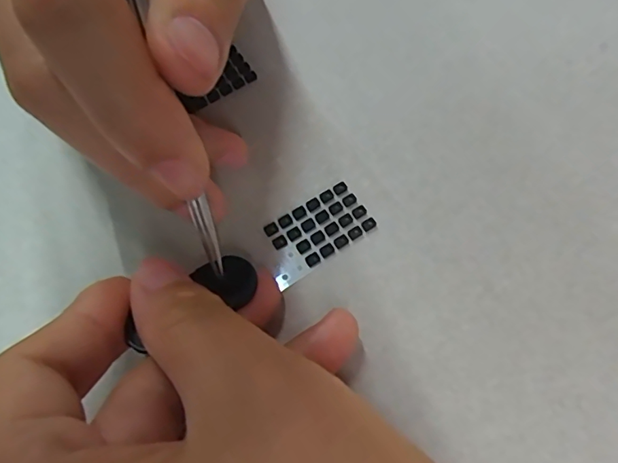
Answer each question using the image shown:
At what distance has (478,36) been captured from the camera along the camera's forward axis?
0.524 feet

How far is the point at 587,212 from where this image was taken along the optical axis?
13.0 cm

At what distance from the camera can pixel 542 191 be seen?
0.438ft

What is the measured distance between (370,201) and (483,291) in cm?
3.8

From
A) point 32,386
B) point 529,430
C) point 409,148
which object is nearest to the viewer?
point 32,386

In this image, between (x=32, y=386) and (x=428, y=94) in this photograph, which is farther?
(x=428, y=94)

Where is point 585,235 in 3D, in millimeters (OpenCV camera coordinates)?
(72, 1, 128)

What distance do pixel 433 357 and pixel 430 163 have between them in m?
0.06

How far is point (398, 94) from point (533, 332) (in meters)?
0.08

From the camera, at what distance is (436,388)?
115 mm

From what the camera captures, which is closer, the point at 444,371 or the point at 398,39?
the point at 444,371

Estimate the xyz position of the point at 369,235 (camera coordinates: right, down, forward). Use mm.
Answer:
(16, 1, 132)

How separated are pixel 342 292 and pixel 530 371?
48 millimetres

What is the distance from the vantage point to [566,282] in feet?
0.40

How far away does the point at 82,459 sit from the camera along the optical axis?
0.07 metres

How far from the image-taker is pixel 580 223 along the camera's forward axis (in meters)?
0.13

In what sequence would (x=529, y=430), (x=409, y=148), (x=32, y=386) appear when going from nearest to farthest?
1. (x=32, y=386)
2. (x=529, y=430)
3. (x=409, y=148)

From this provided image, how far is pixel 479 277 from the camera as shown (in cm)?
12.6

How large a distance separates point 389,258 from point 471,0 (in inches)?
3.90

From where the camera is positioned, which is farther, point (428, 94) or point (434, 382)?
point (428, 94)

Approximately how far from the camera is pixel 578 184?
13.4 cm

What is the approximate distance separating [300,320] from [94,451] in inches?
2.43

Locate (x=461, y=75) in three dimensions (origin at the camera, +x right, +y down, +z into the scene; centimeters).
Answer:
(4.8, -4.9, 15.4)
